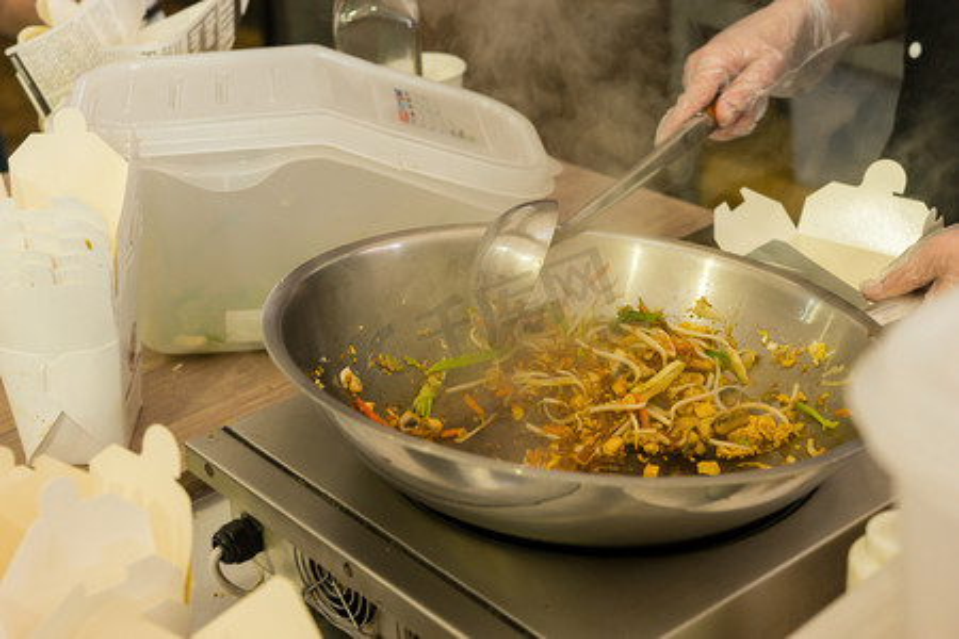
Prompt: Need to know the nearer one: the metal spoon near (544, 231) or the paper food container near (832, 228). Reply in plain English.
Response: It's the metal spoon.

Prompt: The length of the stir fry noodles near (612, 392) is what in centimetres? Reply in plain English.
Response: Looks like 31.3 cm.

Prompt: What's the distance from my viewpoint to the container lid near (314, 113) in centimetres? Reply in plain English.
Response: I'd estimate 113.6 cm.

